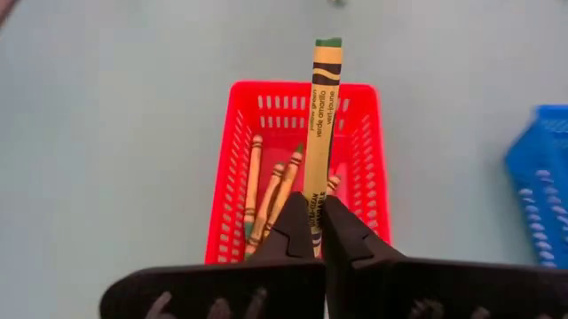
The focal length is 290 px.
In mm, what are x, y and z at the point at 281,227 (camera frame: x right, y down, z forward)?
(-2, 18, 79)

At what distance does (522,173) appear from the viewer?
23.6 cm

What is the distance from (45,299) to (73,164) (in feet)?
0.37

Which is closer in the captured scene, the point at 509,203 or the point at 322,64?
the point at 322,64

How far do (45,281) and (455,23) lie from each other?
1.544 ft

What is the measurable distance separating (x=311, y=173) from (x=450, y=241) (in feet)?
0.64

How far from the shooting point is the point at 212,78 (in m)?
0.30

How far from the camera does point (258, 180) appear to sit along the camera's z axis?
9.74 inches

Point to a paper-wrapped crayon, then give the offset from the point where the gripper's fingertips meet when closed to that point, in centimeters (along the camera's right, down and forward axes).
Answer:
[323, 115], offset (0.0, -3.2, -2.1)

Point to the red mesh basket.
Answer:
(241, 159)

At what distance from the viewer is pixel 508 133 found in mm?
272

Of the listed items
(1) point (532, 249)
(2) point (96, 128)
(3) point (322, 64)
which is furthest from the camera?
(2) point (96, 128)

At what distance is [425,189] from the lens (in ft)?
0.82

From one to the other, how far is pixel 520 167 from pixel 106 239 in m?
0.35

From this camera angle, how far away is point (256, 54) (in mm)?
316

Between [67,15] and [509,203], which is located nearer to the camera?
[509,203]

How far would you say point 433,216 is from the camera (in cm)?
24.0

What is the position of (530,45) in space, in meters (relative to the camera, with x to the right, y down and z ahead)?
(0.269, -0.128, 0.317)

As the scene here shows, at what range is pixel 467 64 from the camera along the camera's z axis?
1.008ft
